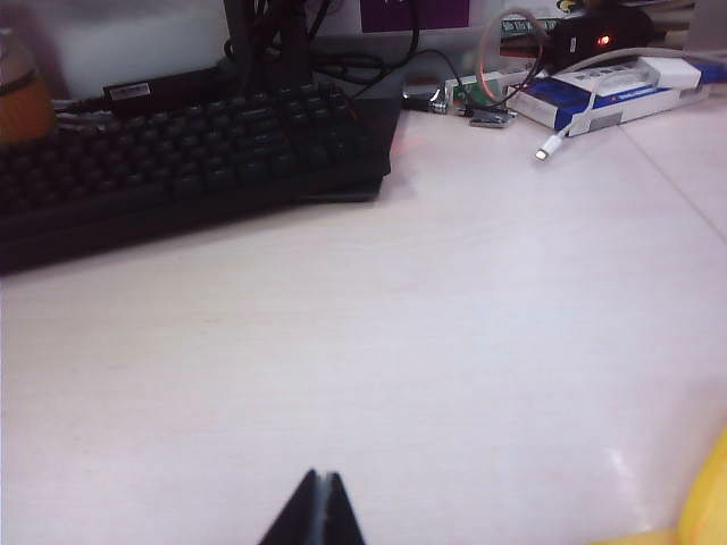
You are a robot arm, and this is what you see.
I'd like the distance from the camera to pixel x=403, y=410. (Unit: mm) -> About 251 mm
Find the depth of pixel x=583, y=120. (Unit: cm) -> About 47.9 cm
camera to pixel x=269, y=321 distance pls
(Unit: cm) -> About 30.8 cm
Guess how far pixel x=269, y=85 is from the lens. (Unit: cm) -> About 50.3 cm
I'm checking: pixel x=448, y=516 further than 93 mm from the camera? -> Yep
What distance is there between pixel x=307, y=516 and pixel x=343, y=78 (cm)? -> About 52.7 cm
